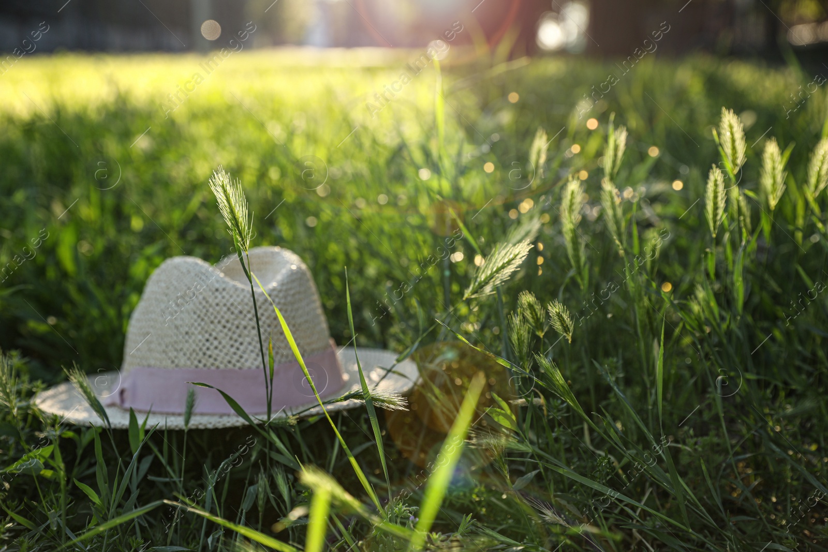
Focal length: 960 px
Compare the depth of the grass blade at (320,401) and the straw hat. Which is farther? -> straw hat
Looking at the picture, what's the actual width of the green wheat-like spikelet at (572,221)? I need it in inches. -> 0.5
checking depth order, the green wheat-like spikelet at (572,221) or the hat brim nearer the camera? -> green wheat-like spikelet
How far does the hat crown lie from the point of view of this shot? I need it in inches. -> 29.0
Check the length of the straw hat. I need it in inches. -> 11.5
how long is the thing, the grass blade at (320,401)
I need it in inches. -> 6.1
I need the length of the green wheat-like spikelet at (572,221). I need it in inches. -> 2.4
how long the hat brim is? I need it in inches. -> 11.6
